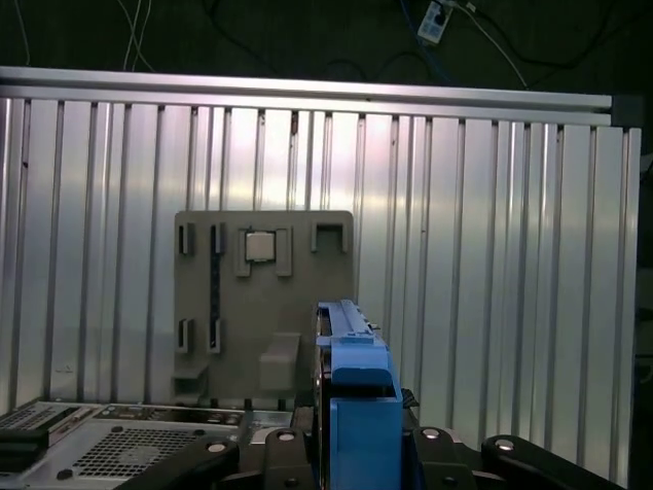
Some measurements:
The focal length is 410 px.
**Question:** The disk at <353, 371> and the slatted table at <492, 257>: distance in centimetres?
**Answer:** It's about 41.3 cm.

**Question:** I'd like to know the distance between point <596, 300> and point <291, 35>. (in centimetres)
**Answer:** Roughly 121.8 cm.

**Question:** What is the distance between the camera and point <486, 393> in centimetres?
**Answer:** I'd say 48.1 cm.

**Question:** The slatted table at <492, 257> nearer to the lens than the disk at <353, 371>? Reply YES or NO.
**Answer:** NO.

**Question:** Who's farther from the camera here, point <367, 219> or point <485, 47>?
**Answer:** Point <485, 47> is further away.

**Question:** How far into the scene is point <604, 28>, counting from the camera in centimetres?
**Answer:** I'd estimate 136.5 cm.

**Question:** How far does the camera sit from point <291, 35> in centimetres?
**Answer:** 133.8 cm, roughly.

